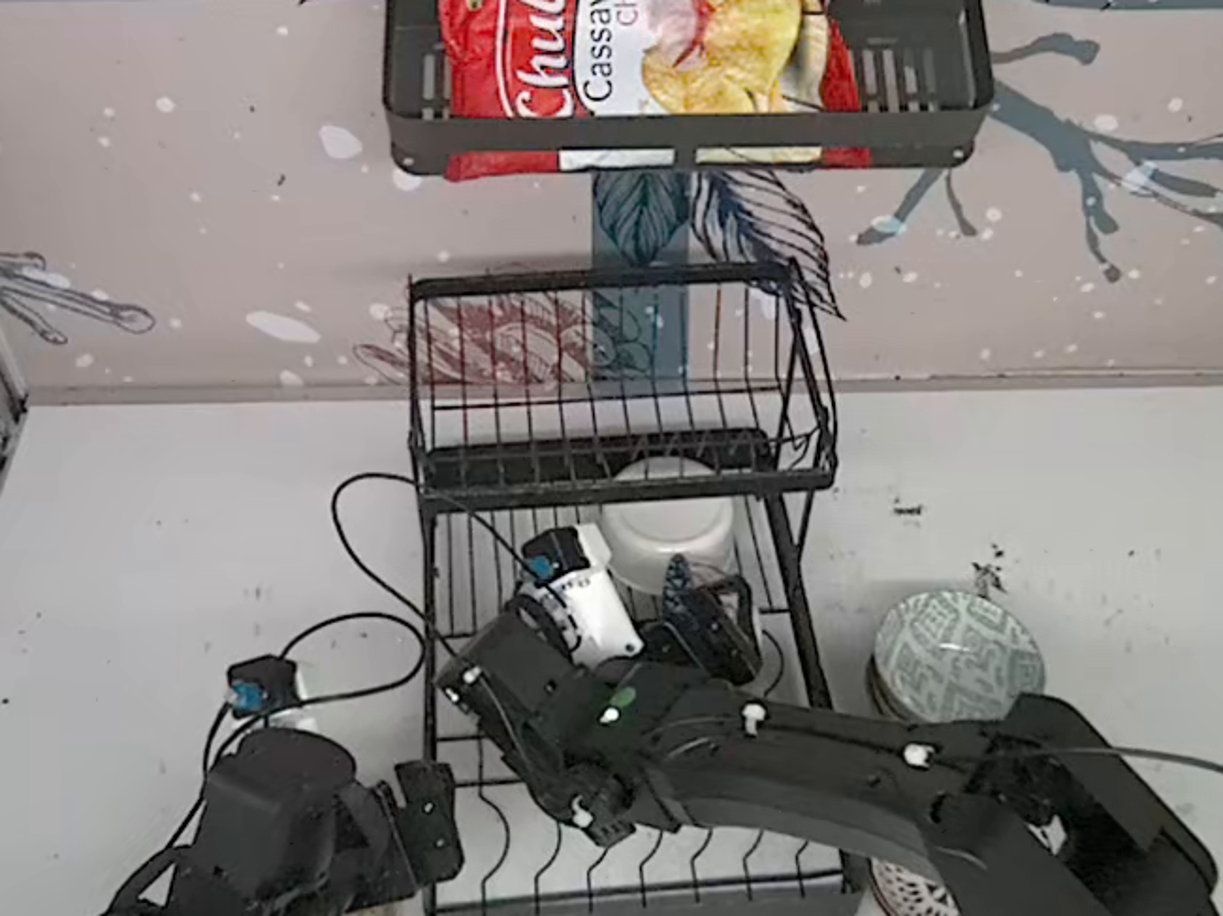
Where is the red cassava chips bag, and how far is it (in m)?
(552, 10), 0.893 m
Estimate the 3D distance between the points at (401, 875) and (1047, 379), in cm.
82.2
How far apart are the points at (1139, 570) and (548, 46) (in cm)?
62.9
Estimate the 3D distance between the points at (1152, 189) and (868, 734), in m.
0.709
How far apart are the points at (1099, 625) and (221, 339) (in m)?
0.791
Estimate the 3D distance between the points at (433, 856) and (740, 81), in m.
0.523
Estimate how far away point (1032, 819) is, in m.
0.600
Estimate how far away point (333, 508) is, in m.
0.758
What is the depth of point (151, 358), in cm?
124.5
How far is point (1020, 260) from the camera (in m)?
1.199
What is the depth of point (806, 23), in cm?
88.5
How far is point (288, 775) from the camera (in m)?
0.625
